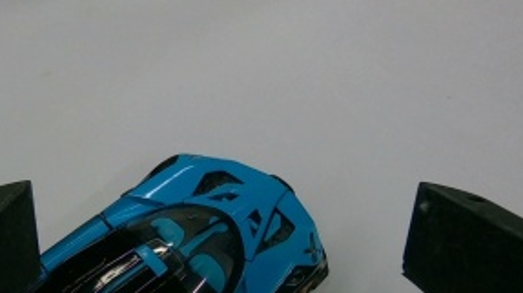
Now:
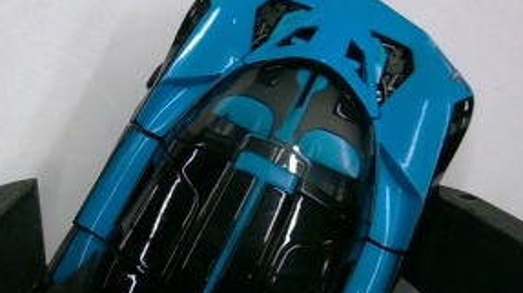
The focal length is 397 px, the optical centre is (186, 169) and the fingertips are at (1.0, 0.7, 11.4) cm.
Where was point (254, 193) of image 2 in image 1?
[135, 268]
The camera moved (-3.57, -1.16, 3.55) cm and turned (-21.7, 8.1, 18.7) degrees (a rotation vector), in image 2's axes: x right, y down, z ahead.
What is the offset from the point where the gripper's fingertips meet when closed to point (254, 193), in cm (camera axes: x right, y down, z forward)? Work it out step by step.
In image 1: (135, 268)
Lens distortion: small
Corrected for the turn = (135, 268) rotated by (21.7, -8.1, -18.7) degrees = (89, 139)
Shift in x = 89 - 254 = -165 px
Pixels from centre = 89 - 186 = -97 px
Depth = (focal length * move right - pixels from centre * move ahead) / shift = (397 * (-3.57) - (-97) * 3.55) / (-165) = (-1417.29 - (-344.35)) / (-165) = -1072.94 / (-165) = 6.5 cm
Right of the camera = (x - centre x) * depth / focal length = (254 - 186) * 6.5 / 397 = 1.1 cm
Down from the camera = (y - centre y) * depth / focal length = (193 - 169) * 6.5 / 397 = 0.4 cm
Offset = (right, down, depth) - fingertips = (1.1, 0.4, 6.5) - (1.0, 0.7, 11.4) = (0.1, -0.3, -4.9) cm
Between the fingers? maybe
